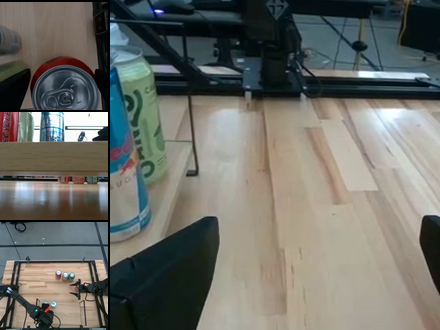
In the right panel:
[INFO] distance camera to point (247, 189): 40.9cm
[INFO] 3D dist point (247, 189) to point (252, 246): 9.4cm
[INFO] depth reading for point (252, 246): 33.0cm
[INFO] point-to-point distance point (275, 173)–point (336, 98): 30.2cm
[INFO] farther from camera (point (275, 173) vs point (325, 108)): Point (325, 108)
